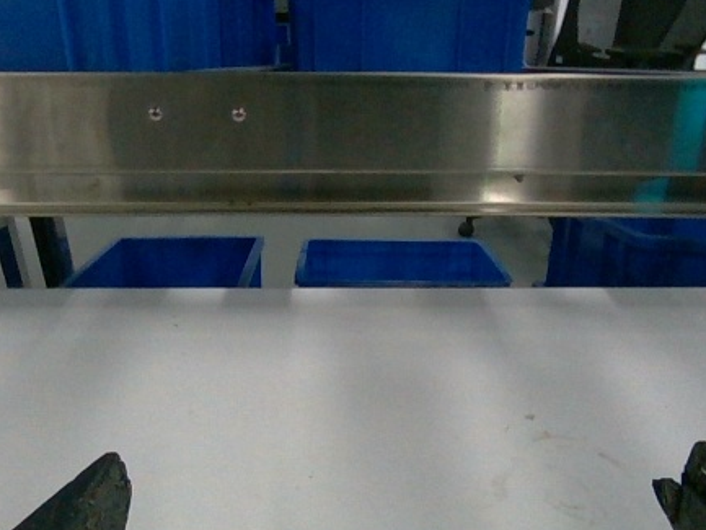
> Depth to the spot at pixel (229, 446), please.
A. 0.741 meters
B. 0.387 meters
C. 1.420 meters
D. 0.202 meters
B
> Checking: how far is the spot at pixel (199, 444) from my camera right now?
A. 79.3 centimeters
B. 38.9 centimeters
B
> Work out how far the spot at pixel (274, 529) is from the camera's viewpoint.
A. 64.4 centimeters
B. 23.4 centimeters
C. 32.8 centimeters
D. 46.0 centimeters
C
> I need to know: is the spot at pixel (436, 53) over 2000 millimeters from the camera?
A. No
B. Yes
A
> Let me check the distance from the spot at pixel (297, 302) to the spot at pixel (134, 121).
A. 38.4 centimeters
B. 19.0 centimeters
B
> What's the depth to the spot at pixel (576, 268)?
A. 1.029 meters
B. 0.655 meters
A
